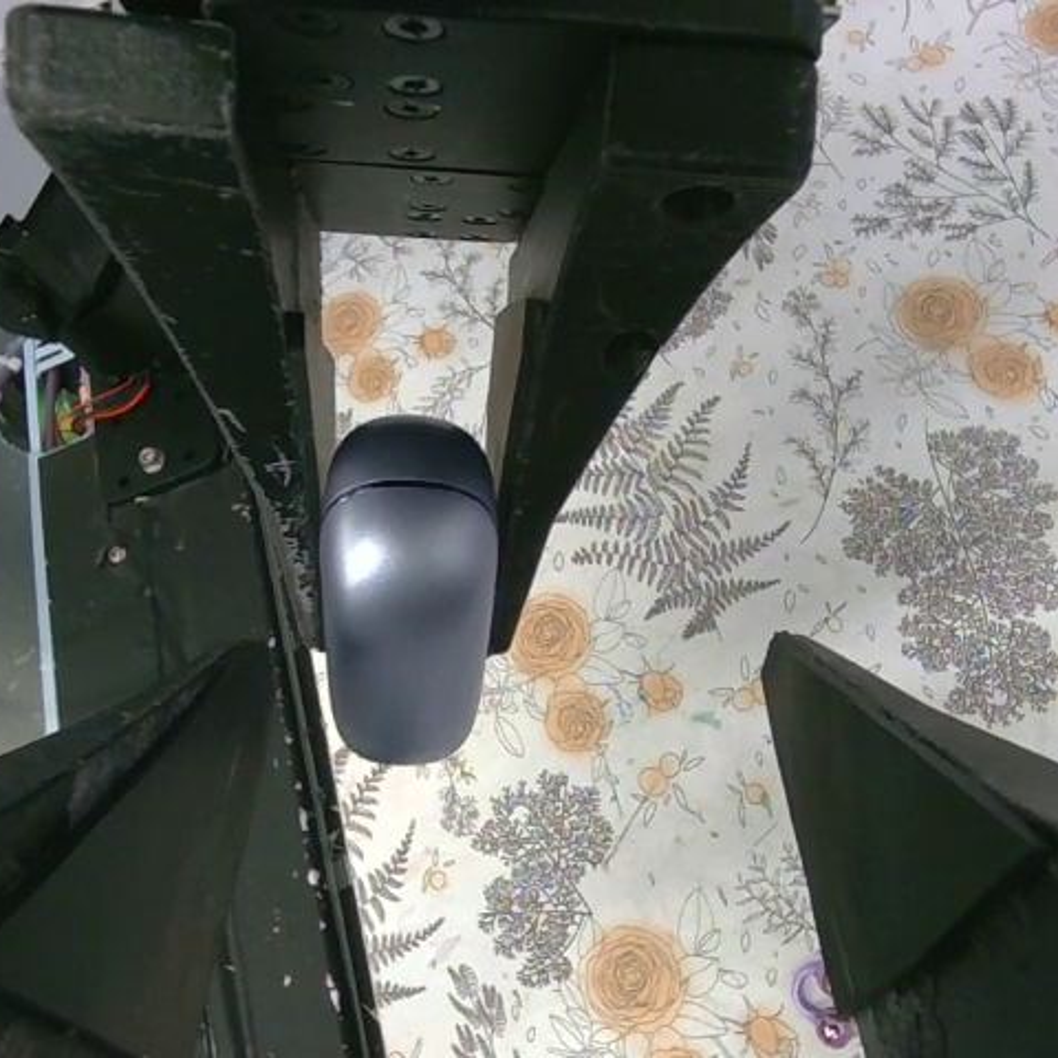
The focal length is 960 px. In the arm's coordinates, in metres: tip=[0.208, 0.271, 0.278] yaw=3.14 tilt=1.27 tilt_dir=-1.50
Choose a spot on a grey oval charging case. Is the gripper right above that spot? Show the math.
Grey oval charging case: at (406, 530)
Spot straight below the gripper: (677, 826)
Offset right in the image ≈ -0.011 m
Offset up in the image ≈ 0.014 m
Image right, in the arm's axes = (cos(yaw), sin(yaw)) = (cos(3.14), sin(3.14)) = (-1.000, 0.002)
Image up, in the arm's axes = (-sin(yaw), cos(yaw)) = (-0.002, -1.000)
Move = offset right · image right + offset up · image up = -0.011 · (-1.000, 0.002) + 0.014 · (-0.002, -1.000) = (0.011, -0.014) m
New position = tip + move = (0.208, 0.271) + (0.011, -0.014) = (0.219, 0.257) m
Length of the move = √(0.011² + (-0.014)²) = 0.018 m
Lined up (within 0.02 m)? 0.018 < 0.02, so yes
